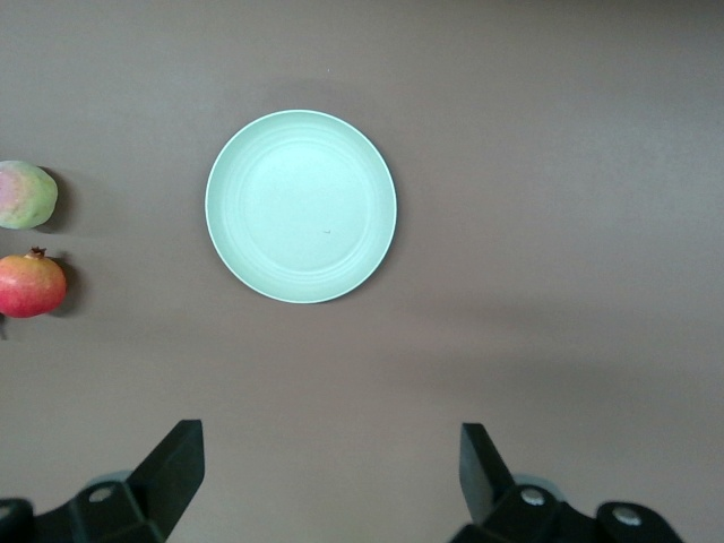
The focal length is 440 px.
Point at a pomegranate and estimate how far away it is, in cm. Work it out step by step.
Location: (31, 279)
Endpoints: (33, 248), (33, 316)
Size in pixels = 316 - 248 = 68 px
Actual size ≈ 8.1 cm
Distance from the camera = focal length · actual size / size in pixels = 440 · 8.1 / 68 = 52.4 cm
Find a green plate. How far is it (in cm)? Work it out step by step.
Location: (302, 203)
Endpoints: (300, 110), (300, 302)
Size in pixels = 302 - 110 = 192 px
Actual size ≈ 23.1 cm
Distance from the camera = focal length · actual size / size in pixels = 440 · 23.1 / 192 = 52.9 cm
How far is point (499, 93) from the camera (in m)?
0.52
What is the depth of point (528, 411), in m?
0.59
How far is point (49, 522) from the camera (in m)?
0.10
